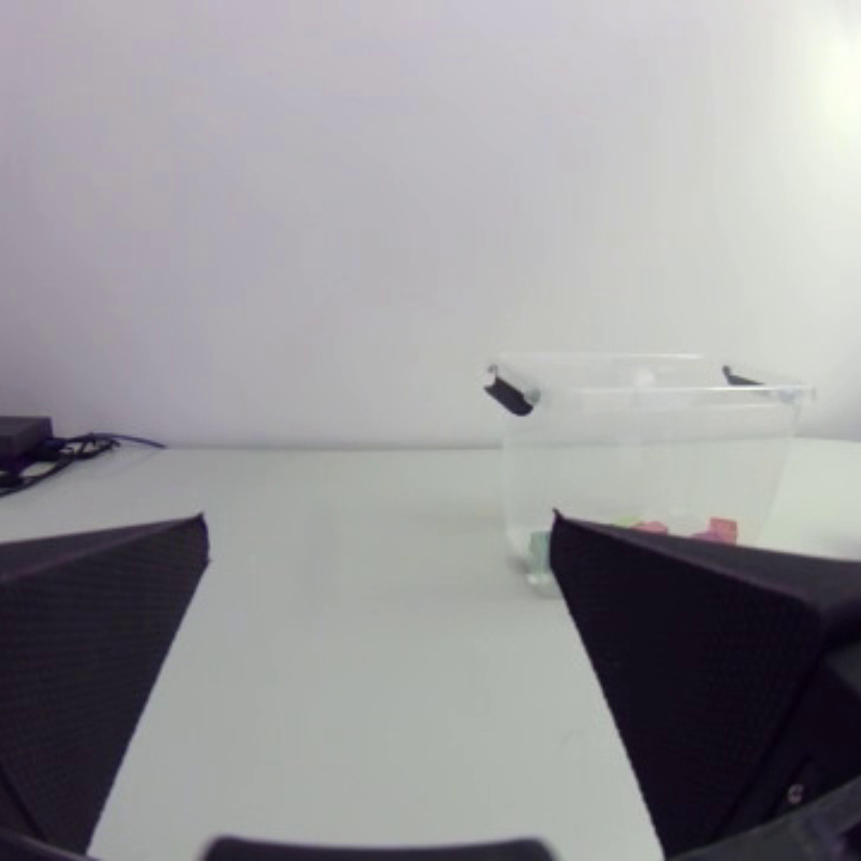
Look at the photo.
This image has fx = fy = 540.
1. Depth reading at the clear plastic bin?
Approximately 0.381 meters
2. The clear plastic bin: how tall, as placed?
Approximately 0.178 meters
